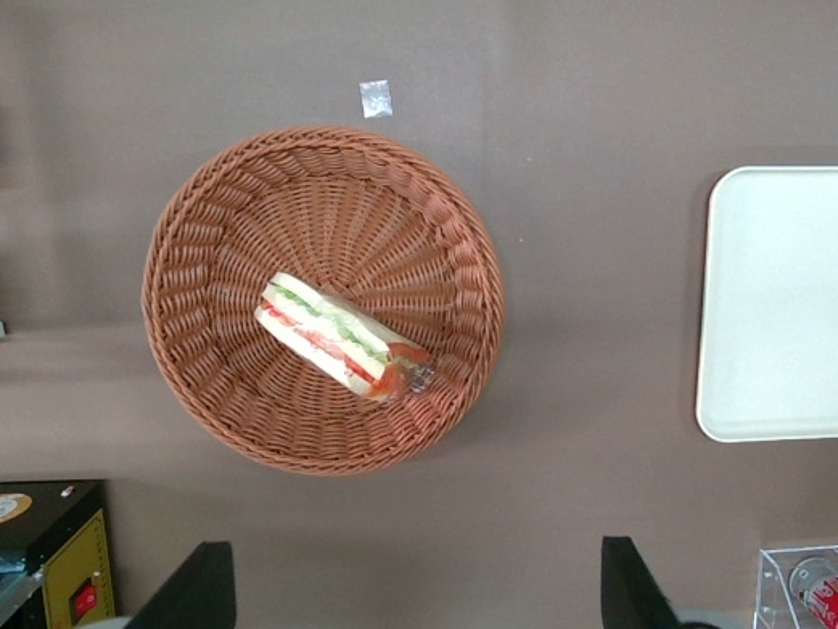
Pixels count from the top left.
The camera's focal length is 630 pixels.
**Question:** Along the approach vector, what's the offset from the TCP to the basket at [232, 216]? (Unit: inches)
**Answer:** 15.4 in from the fingertips.

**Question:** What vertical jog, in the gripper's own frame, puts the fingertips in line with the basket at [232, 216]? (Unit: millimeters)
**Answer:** Move the gripper 78 mm up.

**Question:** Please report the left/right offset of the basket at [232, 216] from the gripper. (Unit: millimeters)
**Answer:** About 181 mm left, I think.

